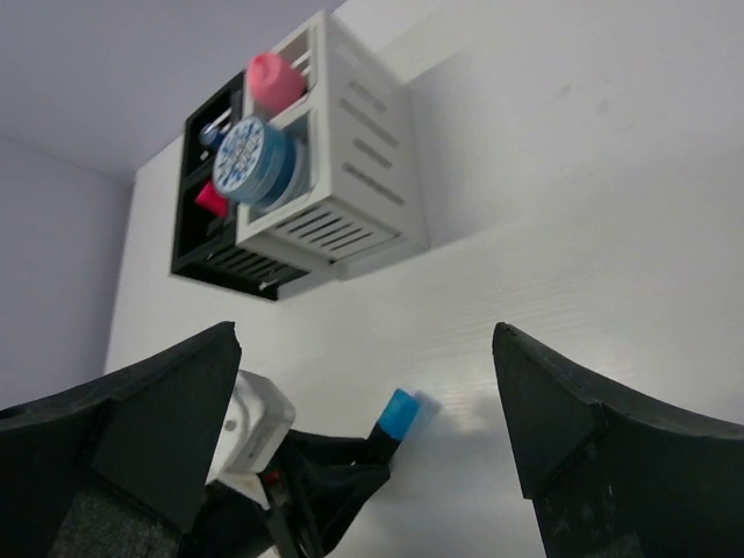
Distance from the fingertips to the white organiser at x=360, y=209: 20.4 centimeters.
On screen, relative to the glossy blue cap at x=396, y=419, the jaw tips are higher.
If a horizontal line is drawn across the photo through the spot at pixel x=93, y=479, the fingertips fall above it.
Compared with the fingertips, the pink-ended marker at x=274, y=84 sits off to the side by 8.3 centimeters to the left.
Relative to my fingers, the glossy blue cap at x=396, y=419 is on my right.
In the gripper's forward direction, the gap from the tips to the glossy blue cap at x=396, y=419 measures 6.4 centimeters.
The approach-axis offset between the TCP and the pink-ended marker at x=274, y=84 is 27.5 centimeters.
